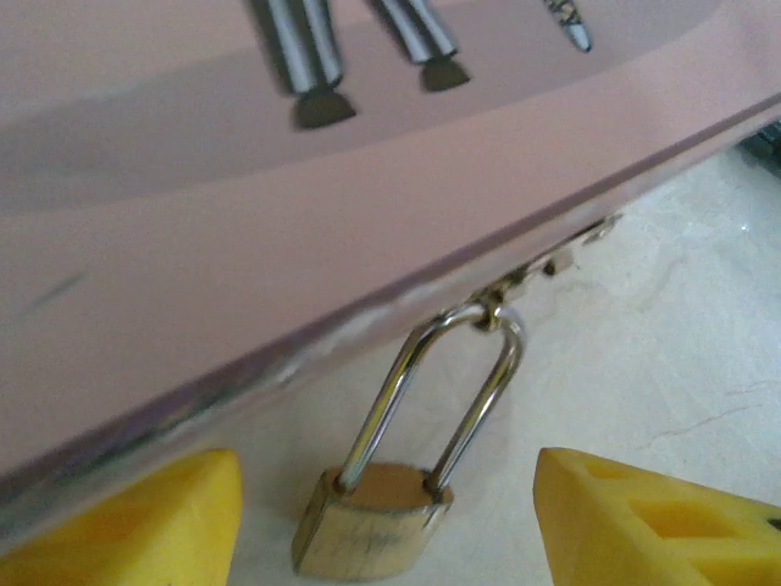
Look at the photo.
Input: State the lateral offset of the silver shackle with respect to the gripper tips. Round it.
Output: 2 cm to the right
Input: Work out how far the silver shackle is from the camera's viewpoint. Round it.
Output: approx. 8 cm
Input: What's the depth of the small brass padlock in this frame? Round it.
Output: approx. 10 cm
